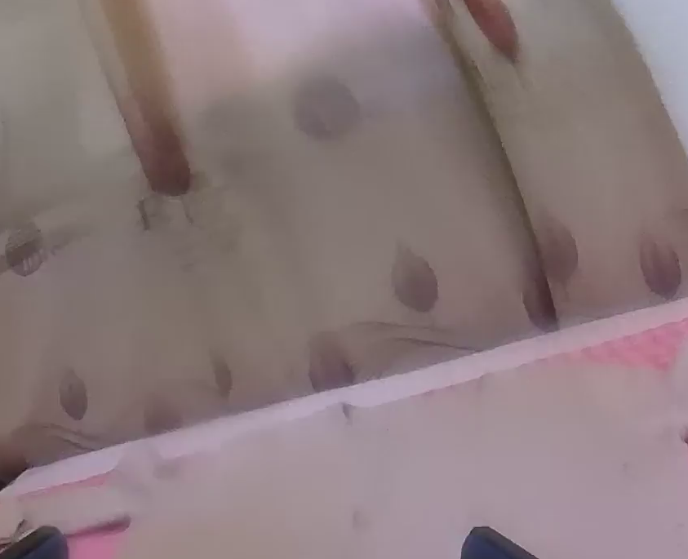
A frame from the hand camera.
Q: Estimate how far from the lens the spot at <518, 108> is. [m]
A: 0.631 meters
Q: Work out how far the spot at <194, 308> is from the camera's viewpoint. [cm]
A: 76.4 centimeters
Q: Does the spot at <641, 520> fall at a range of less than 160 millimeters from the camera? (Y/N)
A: N
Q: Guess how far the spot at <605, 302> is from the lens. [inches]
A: 26.4 inches
